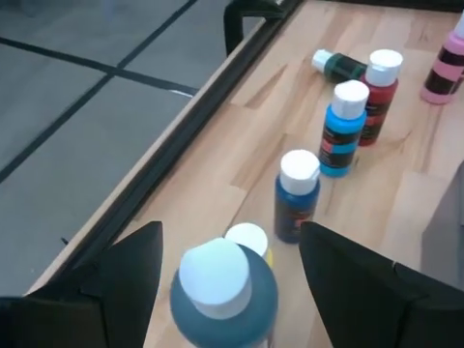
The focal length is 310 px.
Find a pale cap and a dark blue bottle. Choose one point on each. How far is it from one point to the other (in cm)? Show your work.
Pale cap: at (222, 295), depth: about 11.7 cm
Dark blue bottle: at (295, 196), depth: about 23.1 cm
Gap across the image: about 6.5 cm
Depth gap = 23.1 - 11.7 = 11.4 cm
Straight-line distance = sqrt(gap across the image^2 + depth gap^2) = sqrt(6.5^2 + 11.4^2) = 13.1 cm
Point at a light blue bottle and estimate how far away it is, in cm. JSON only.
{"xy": [344, 130], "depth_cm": 27.2}
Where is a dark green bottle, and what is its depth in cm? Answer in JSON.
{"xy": [339, 67], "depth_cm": 38.2}
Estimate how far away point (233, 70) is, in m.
0.45
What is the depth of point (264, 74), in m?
0.45
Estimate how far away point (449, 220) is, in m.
0.21
